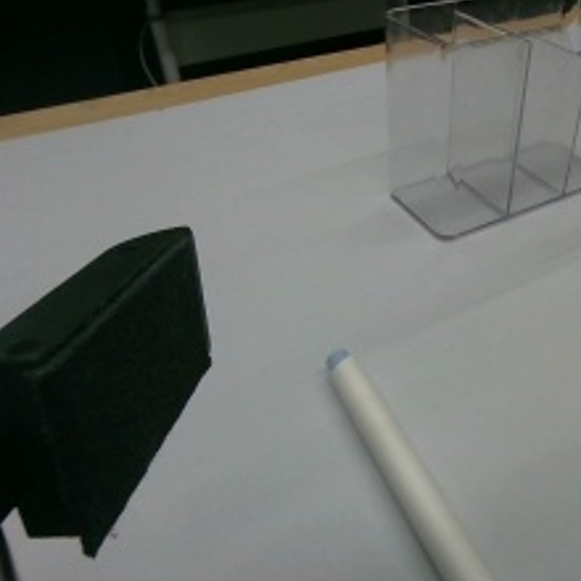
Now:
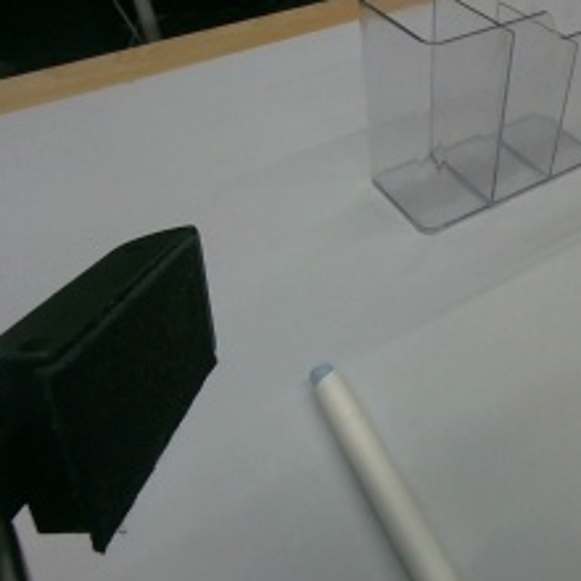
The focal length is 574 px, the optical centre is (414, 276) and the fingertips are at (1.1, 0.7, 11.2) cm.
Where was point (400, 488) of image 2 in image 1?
[418, 470]
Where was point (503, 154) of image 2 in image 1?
[518, 174]
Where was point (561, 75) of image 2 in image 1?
[574, 93]
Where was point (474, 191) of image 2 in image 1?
[490, 205]
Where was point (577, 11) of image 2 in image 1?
out of view
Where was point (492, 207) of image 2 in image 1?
[508, 219]
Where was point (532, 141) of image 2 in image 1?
[545, 162]
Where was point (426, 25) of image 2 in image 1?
[445, 38]
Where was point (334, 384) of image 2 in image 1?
[349, 369]
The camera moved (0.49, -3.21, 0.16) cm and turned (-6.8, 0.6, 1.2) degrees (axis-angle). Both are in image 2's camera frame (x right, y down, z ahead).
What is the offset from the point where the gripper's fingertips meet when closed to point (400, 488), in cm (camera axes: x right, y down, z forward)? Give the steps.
Same point in image 1: (418, 470)
Lens distortion: small
With the camera's turn undone = (418, 470) rotated by (6.8, -0.6, -1.2) degrees = (415, 397)
Shift in y = 397 - 488 = -91 px
Pixels from centre = 397 - 276 = 121 px
Depth = (focal length * move down - pixels from centre * move ahead) / shift = (574 * (-3.21) - 121 * 0.16) / (-91) = (-1842.54 - 19.36) / (-91) = -1861.9 / (-91) = 20.5 cm
Right of the camera = (x - centre x) * depth / focal length = (400 - 414) * 20.5 / 574 = -0.5 cm
Down from the camera = (y - centre y) * depth / focal length = (488 - 276) * 20.5 / 574 = 7.6 cm
Offset = (right, down, depth) - fingertips = (-0.5, 7.6, 20.5) - (1.1, 0.7, 11.2) = (-1.6, 6.9, 9.3) cm
Is that point where the fingertips would close? no
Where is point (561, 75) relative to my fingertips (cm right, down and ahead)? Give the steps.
Same point in image 1: (574, 93)
Lens distortion: small
With the camera's turn undone = (574, 93) rotated by (6.8, -0.6, -1.2) degrees = (570, 12)
Shift in y = 12 - 75 = -63 px
Pixels from centre = 12 - 276 = -264 px
Depth = (focal length * move down - pixels from centre * move ahead) / shift = (574 * (-3.21) - (-264) * 0.16) / (-63) = (-1842.54 - (-42.24)) / (-63) = -1800.3 / (-63) = 28.6 cm
Right of the camera = (x - centre x) * depth / focal length = (561 - 414) * 28.6 / 574 = 7.3 cm
Down from the camera = (y - centre y) * depth / focal length = (75 - 276) * 28.6 / 574 = -10.0 cm
Offset = (right, down, depth) - fingertips = (7.3, -10.0, 28.6) - (1.1, 0.7, 11.2) = (6.2, -10.7, 17.4) cm
Is that point where the fingertips would close? no
